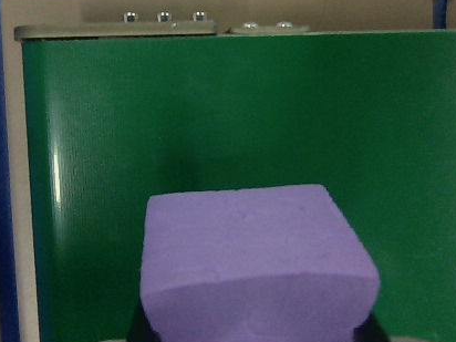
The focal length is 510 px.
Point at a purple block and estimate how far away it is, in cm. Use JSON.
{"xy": [260, 280], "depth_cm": 12.8}
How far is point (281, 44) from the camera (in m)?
0.21
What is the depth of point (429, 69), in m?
0.21
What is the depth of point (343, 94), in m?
0.21
